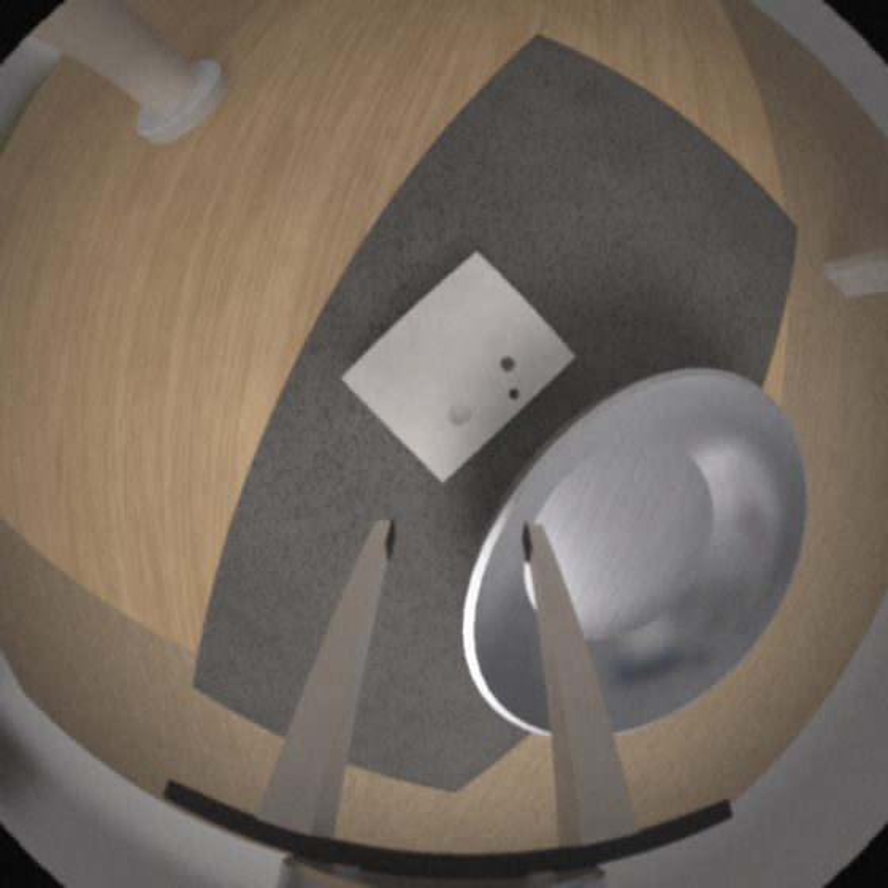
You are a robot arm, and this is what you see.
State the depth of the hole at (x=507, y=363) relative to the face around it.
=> About 1.2 cm.
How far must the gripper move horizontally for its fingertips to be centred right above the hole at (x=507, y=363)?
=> About 7.3 cm.
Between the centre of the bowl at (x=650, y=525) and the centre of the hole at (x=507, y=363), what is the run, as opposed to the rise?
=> About 14.4 cm.
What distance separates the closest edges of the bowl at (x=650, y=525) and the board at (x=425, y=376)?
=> About 2.6 cm.
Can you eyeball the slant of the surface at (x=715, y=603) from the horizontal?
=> About 50 degrees.
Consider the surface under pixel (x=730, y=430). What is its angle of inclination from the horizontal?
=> About 54 degrees.
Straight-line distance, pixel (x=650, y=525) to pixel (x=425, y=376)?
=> About 17.0 cm.
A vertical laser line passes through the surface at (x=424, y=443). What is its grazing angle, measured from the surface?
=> About 90 degrees.
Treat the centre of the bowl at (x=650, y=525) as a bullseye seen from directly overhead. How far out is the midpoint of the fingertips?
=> About 12.5 cm.
